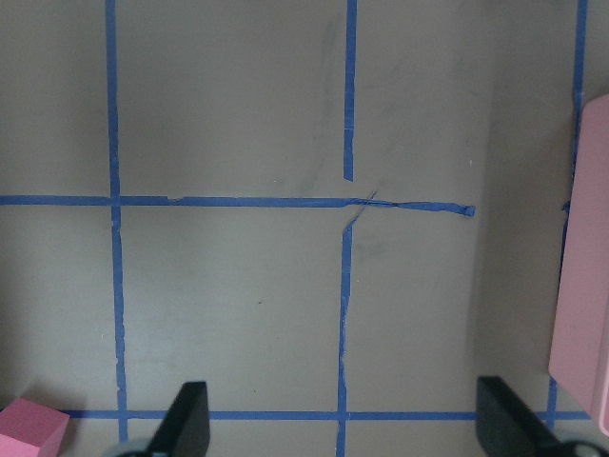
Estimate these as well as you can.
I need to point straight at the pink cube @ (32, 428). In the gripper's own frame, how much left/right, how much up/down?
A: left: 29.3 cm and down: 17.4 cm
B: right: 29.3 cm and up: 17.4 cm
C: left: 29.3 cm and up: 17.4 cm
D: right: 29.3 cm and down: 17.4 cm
A
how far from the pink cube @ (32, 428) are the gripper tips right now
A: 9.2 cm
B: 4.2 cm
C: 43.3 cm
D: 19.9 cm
C
